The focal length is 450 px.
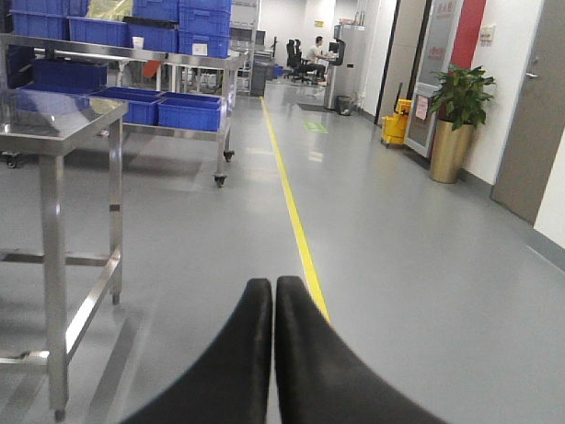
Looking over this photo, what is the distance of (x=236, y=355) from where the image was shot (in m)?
0.080

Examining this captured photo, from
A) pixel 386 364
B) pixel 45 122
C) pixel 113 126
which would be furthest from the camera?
pixel 386 364

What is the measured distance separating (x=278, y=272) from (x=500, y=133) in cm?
240.5

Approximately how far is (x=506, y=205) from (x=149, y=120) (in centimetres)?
262.7

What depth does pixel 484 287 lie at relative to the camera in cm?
224.9

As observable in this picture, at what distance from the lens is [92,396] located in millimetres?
1304

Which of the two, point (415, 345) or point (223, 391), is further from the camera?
point (415, 345)

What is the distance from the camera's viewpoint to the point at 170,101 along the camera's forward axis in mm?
3212

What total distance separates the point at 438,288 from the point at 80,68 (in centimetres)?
273.2

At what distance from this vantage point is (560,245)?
101.66 inches

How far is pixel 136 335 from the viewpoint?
158.3cm

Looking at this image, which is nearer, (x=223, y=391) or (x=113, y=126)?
(x=223, y=391)

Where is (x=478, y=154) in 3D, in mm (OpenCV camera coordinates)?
(1643, -487, 3831)

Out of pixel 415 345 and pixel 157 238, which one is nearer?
pixel 415 345

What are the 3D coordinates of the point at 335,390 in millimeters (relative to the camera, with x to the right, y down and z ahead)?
(8, 27, 69)

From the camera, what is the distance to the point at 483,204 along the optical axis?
3.534 metres

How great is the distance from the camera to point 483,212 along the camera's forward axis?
3356 mm

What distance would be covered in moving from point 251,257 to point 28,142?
54.02 inches

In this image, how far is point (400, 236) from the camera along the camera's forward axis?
8.908 ft

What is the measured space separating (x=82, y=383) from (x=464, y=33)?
157.14 inches

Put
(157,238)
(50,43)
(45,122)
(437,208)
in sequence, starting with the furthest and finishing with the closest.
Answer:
(437,208) → (50,43) → (157,238) → (45,122)

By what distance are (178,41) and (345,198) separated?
156.5 cm

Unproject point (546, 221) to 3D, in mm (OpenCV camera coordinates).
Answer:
(1543, 52, 2710)
